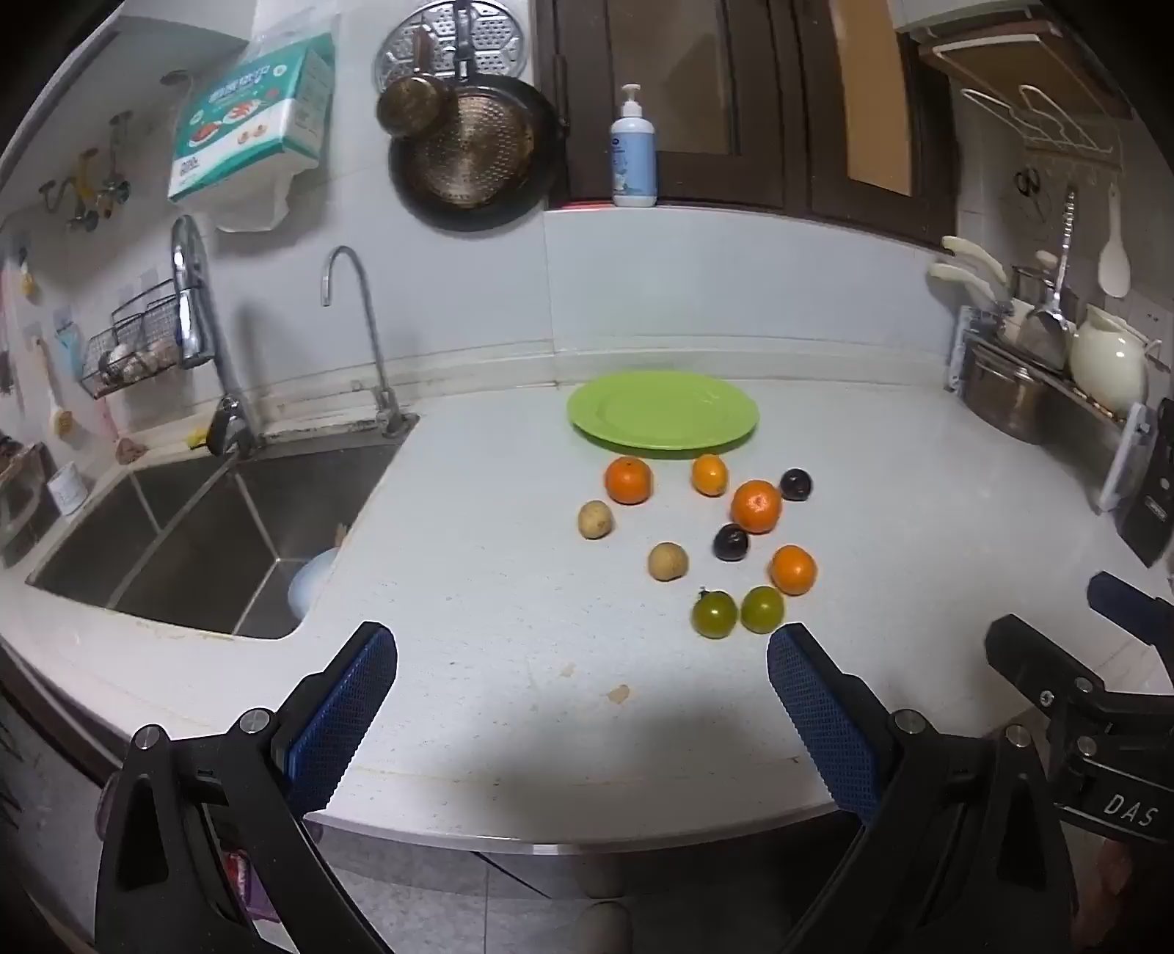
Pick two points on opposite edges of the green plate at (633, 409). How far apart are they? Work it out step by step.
Physical span ≈ 21.7 cm
Edge pixels: (568, 410), (758, 410)
Span in pixels = 758 − 568 = 190 px
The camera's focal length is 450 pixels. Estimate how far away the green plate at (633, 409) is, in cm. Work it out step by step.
Depth = focal length × physical span / span in pixels = 450 × 21.7 / 190 = 51.4 cm
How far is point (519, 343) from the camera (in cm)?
60.0
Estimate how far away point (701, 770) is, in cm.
18.8
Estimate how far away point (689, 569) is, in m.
0.31
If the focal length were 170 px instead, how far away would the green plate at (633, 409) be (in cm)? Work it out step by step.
Depth = focal length × physical span / span in pixels = 170 × 21.7 / 190 = 19.4 cm
